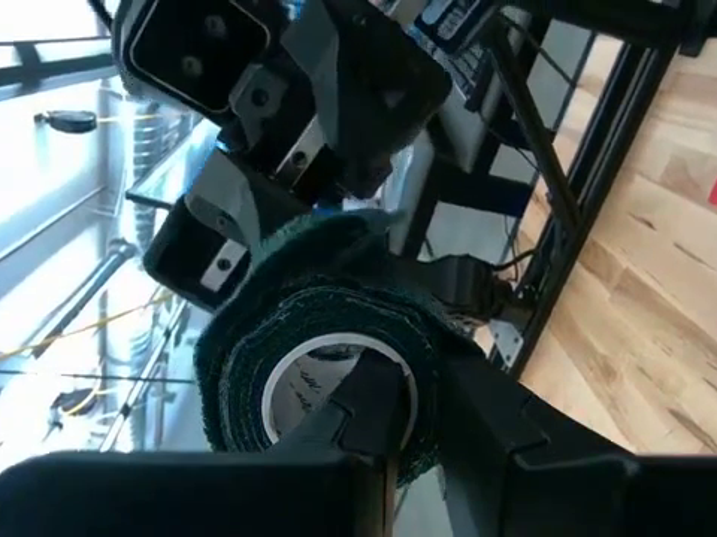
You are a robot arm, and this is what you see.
How far away from the viewer does the surface at (647, 82) sit? Round it. Spell it out. -> fifty-three centimetres
Need to know how much deeper the surface at (292, 139) is than the surface at (528, 433). Round it. Spell it out. -> fifteen centimetres
Tell me if the surface at (171, 346) is nearer to the camera than 300 centimetres. True or false? -> false
What is the distance between the camera and the surface at (363, 237)? Round it. Spell it out. -> eleven centimetres
If I'm looking through this camera, how far away is the surface at (14, 452)? Round it. Spell it out. -> three hundred eight centimetres
